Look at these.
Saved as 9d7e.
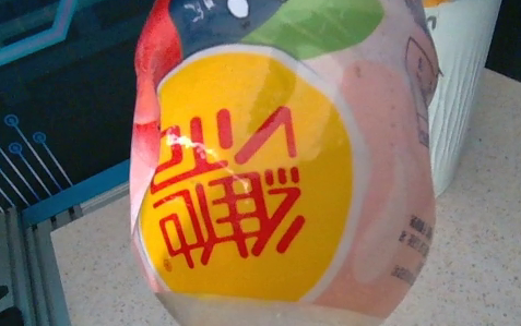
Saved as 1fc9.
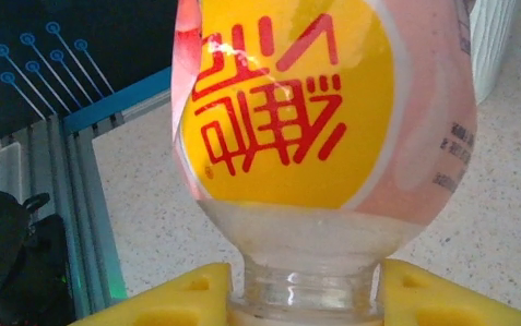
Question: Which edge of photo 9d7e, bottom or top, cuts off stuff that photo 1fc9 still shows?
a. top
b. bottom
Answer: b

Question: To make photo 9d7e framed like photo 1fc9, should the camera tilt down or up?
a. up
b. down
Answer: b

